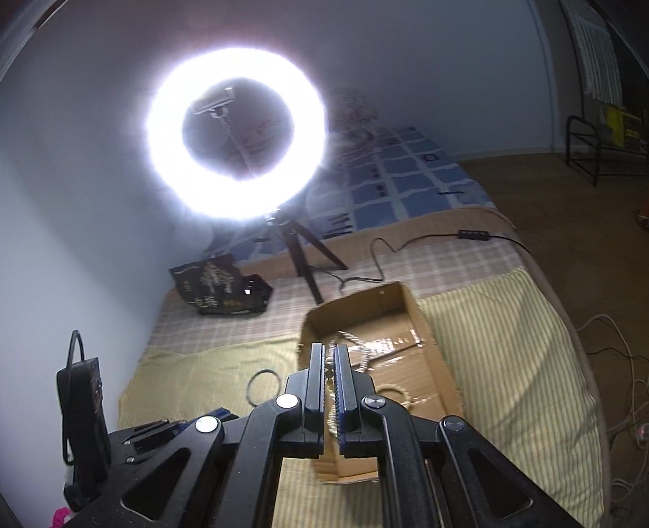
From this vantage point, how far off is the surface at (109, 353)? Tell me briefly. Depth: 18.4 inches.
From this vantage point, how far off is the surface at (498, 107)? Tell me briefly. The camera is 45.9 inches from the surface at (498, 107).
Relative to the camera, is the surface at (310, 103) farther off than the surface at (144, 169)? no
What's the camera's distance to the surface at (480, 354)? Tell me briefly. 11.7 inches.
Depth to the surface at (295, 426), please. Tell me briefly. Maybe 2.7 inches.
